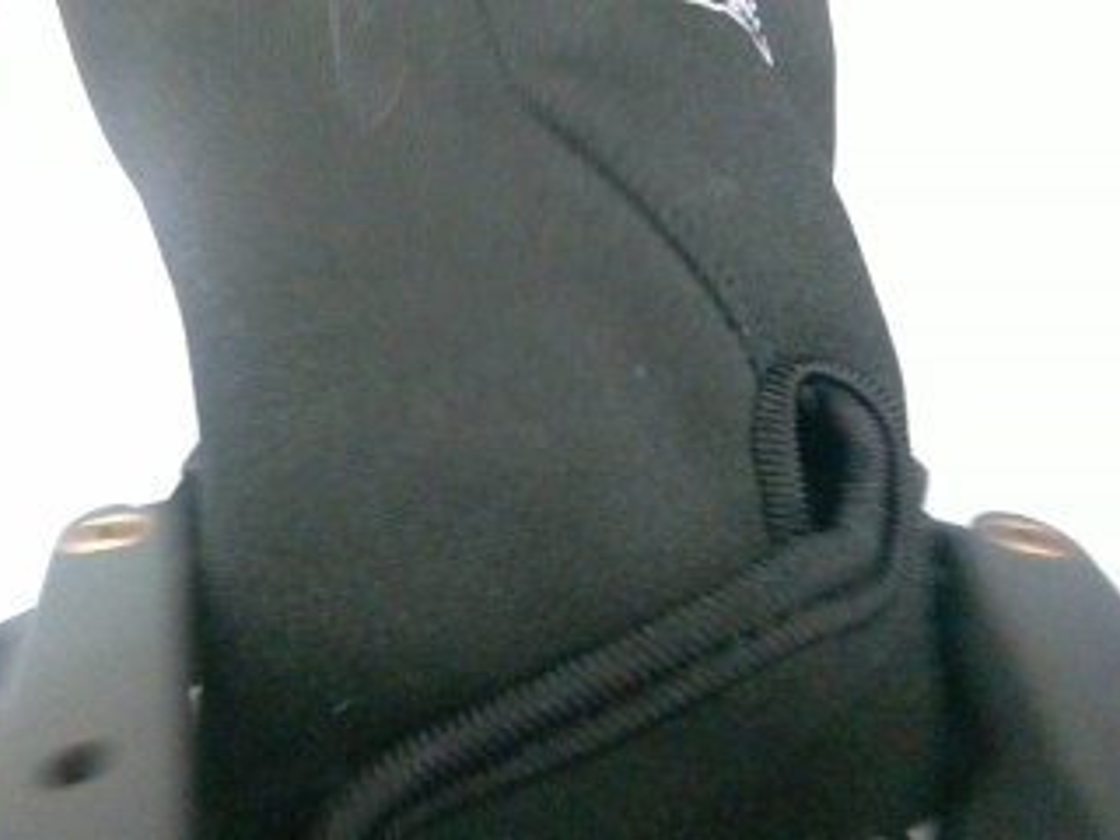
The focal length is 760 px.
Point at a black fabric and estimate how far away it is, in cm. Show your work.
Pixel: (516, 267)
Opposite edges: (192, 462), (886, 346)
Span in pixels = √((886 − 192)² + (462 − 346)²) = 704 px
Physical span ≈ 8.1 cm
Distance from the camera = focal length × physical span ÷ span in pixels = 760 × 8.1 ÷ 704 = 8.7 cm
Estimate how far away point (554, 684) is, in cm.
7.0
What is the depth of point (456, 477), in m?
0.08
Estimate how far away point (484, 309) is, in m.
0.09
